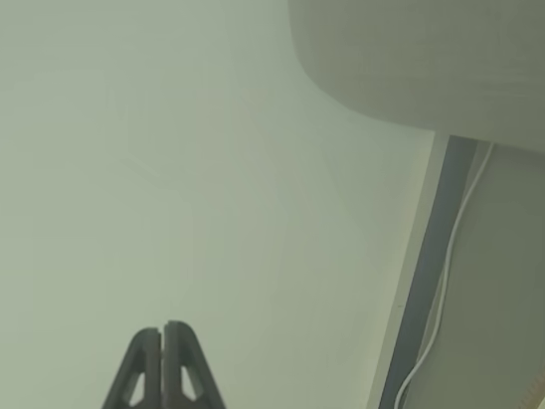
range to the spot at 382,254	0.84 metres.
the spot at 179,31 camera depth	0.66 metres.
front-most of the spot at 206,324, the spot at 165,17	The spot at 165,17.
